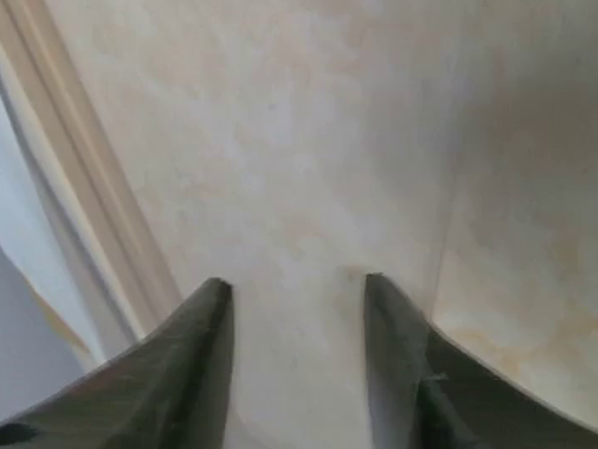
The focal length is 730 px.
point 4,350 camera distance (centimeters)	76
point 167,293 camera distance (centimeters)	34
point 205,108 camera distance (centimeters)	22
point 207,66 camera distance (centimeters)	20
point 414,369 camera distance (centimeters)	10
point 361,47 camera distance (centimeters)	15
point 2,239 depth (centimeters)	68
